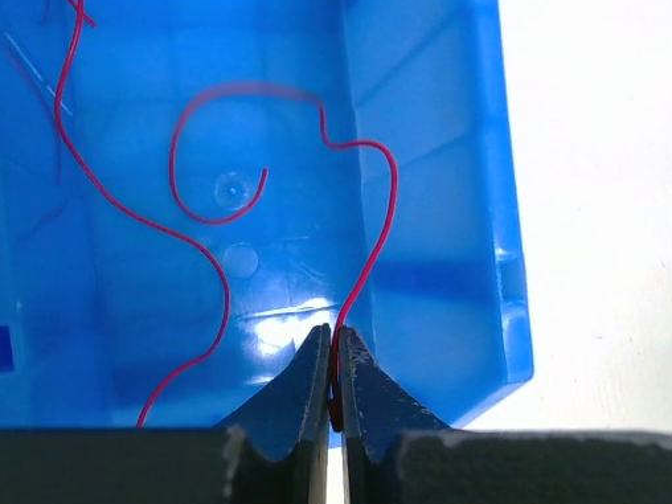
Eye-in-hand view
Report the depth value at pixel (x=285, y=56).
25.1 cm

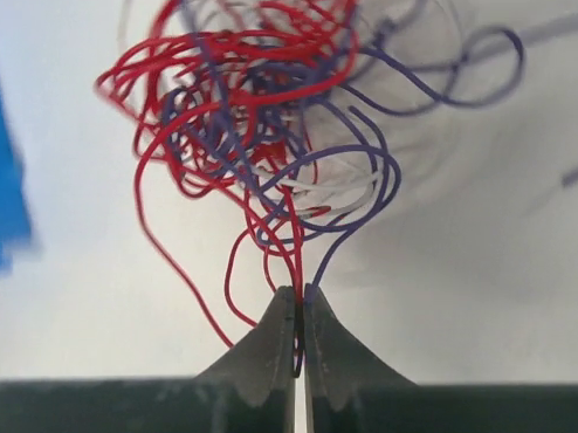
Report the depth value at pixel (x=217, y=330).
24.6 cm

